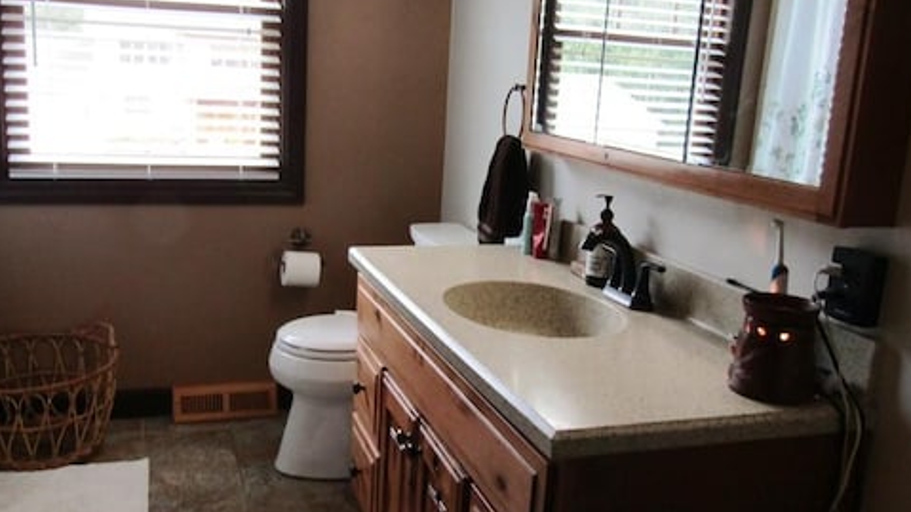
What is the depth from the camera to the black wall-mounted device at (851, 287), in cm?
130.3
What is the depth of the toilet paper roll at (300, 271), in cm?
307.8
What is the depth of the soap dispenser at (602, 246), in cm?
195.3
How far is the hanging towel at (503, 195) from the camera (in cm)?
242.6
